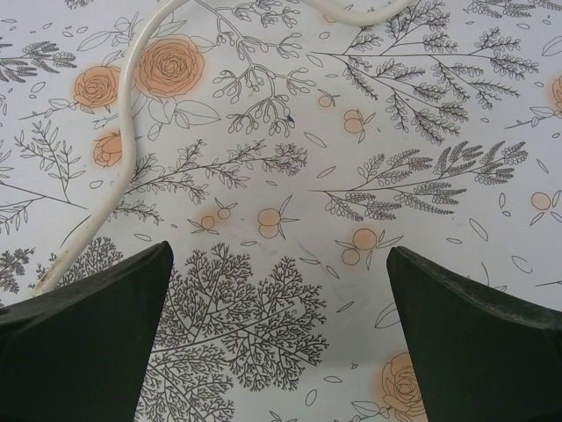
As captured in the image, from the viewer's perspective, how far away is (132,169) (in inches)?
7.06

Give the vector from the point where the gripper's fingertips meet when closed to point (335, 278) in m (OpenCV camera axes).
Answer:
(0.027, 0.013, 0.015)

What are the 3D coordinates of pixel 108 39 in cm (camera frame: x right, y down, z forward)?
(-10.2, -9.9, 19.9)

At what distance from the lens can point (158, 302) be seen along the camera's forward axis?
0.444 ft

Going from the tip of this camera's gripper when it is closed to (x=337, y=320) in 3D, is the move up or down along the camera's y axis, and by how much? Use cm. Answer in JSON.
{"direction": "down", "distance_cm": 3.2}

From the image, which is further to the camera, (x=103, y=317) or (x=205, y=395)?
(x=205, y=395)

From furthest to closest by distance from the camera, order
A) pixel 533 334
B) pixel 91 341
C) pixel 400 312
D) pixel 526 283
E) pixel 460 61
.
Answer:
pixel 460 61 → pixel 526 283 → pixel 400 312 → pixel 91 341 → pixel 533 334

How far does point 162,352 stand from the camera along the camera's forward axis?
15.8 cm

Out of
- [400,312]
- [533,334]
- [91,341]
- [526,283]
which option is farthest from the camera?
[526,283]

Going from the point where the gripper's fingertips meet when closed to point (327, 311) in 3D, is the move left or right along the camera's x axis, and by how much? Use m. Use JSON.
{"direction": "right", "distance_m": 0.022}

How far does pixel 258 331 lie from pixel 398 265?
0.070 metres

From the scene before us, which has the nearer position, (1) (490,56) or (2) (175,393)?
(2) (175,393)

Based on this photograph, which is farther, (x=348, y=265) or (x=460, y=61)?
(x=460, y=61)

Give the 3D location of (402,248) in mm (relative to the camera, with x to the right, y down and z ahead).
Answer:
(49, 16, 142)

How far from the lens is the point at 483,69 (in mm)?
188

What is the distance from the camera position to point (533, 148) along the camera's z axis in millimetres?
177

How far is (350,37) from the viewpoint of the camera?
19.5cm

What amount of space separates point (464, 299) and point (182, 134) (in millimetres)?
152

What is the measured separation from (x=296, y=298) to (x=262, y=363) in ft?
0.107

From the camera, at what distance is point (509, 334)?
0.228 feet

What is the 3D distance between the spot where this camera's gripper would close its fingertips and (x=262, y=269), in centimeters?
2.1

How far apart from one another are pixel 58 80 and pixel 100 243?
0.100 meters

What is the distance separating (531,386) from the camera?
0.211 ft

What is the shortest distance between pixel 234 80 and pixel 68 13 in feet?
0.366

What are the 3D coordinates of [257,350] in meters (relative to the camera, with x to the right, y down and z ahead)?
(-0.011, 0.064, 0.157)

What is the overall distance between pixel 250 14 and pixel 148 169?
0.108 meters

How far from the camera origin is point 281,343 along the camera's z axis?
15.8 cm
